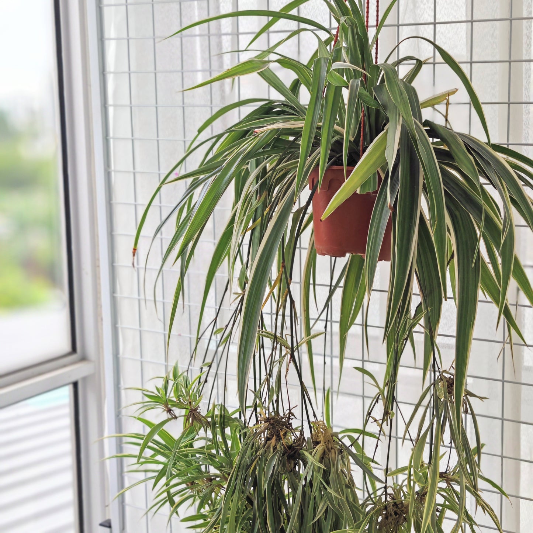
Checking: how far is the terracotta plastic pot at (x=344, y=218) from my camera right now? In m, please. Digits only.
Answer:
1.391
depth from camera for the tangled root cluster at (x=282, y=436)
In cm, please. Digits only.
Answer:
149.8
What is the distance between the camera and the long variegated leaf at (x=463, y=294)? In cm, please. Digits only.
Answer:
125.9
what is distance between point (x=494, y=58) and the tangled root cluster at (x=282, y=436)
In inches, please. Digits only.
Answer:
33.0
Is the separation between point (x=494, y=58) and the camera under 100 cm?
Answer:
No
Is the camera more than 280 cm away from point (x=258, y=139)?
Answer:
No
